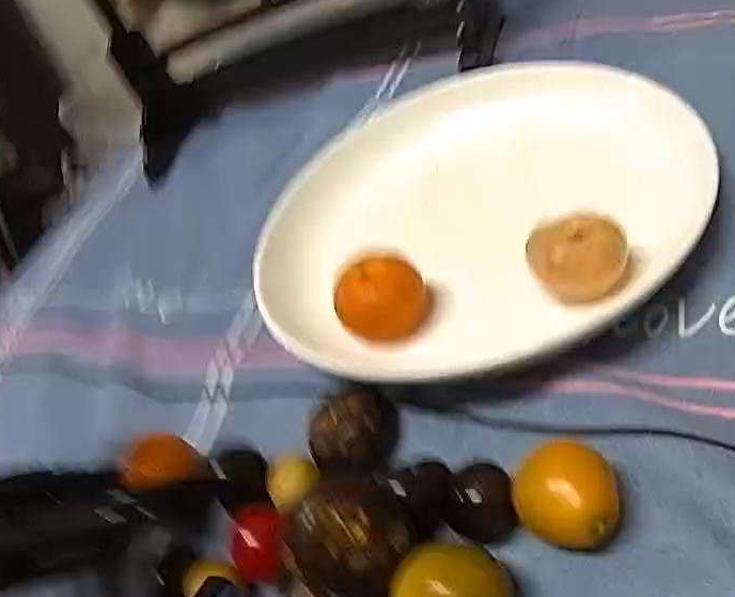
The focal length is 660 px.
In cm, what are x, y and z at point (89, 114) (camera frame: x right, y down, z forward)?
(-58.0, -38.8, 123.4)

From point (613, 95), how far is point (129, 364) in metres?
0.353

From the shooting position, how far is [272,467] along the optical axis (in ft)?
0.959

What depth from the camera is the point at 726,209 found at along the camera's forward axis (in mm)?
291

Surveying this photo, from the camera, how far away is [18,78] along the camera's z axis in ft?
4.869

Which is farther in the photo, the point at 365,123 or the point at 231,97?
the point at 231,97

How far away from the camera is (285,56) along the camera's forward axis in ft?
1.974

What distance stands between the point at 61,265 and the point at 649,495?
22.51 inches

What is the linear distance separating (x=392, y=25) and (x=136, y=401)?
372 millimetres

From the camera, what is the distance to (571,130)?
382mm

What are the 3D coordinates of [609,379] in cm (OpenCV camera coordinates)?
(10.0, 3.3, 25.7)

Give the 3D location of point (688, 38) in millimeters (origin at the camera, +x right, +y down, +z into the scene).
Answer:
(216, -196, 405)

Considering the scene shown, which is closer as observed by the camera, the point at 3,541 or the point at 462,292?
the point at 3,541

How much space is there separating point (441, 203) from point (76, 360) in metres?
0.296

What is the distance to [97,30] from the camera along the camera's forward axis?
151.8 cm

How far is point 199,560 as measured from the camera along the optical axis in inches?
11.15

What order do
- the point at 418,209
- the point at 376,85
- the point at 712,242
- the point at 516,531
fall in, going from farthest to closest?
the point at 376,85 > the point at 418,209 > the point at 712,242 > the point at 516,531

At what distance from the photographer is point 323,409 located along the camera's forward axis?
0.983 feet

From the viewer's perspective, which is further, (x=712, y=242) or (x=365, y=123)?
(x=365, y=123)

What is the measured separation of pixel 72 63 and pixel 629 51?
1640 mm

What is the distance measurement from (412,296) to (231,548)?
142mm

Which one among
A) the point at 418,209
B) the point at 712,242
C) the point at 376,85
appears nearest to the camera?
the point at 712,242

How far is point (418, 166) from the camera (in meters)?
0.429
